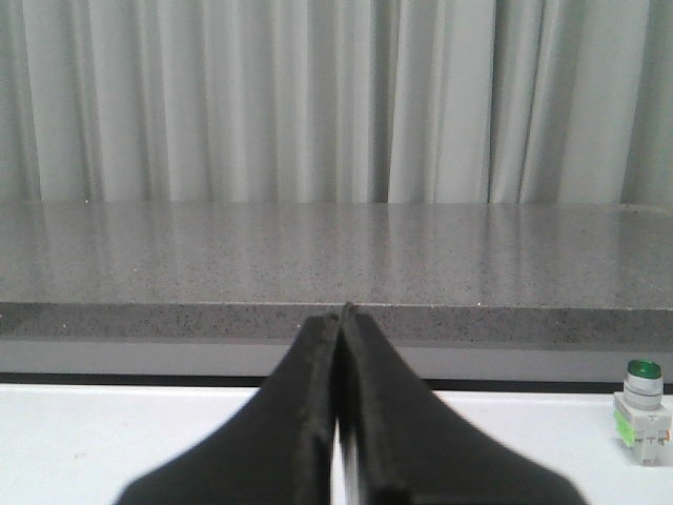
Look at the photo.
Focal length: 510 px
(1) Work out how far the surface at (433, 176) is from the camera's viewpoint. Report lengths in inches. No need to be exact. Tell me briefly.
Solution: Roughly 45 inches from the viewpoint.
(2) Less than 22 inches between the lens and the surface at (644, 122)? Answer yes or no.
Solution: No.
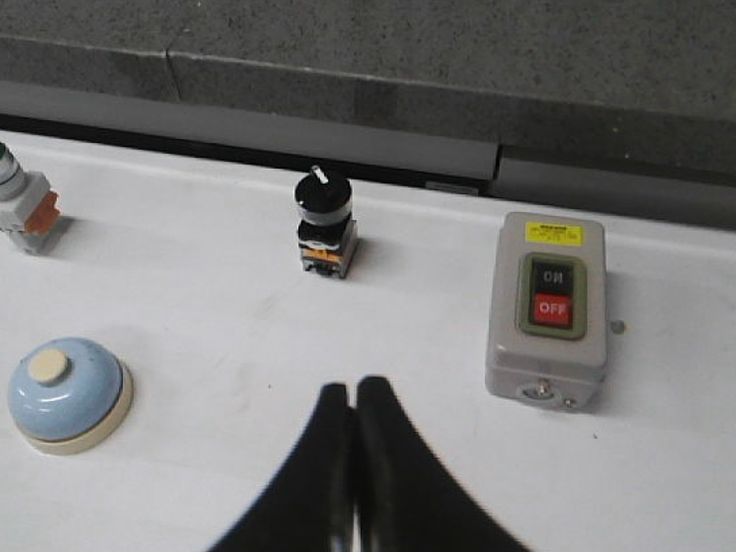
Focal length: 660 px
(3) Work out how far the surface at (370, 454) is from the camera's viewpoint. Report lengths in inches. No need to be exact. Tell me briefly.
Solution: Roughly 3 inches from the viewpoint.
(4) Less than 30 inches between the lens and the surface at (35, 527)? Answer yes or no.
Solution: Yes.
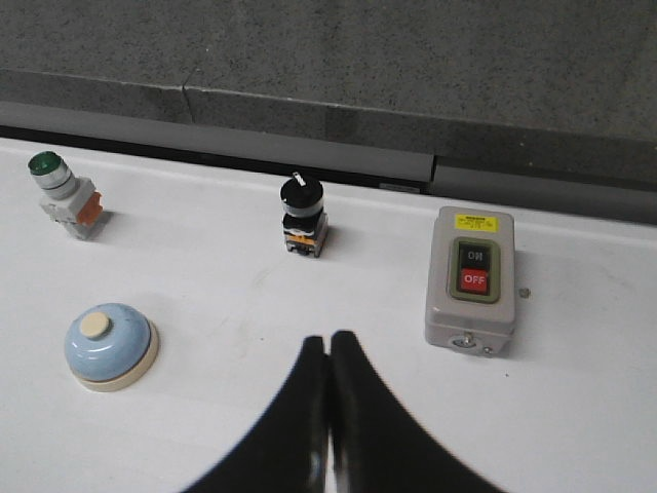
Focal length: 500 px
(5) Work out how far the surface at (294, 34) is from the camera's viewpoint. Report lengths in inches. No need to be exact. Tell me briefly.
Solution: Roughly 19 inches from the viewpoint.
(6) Less than 30 inches between the lens and the surface at (441, 76)? Answer yes or no.
Solution: Yes.
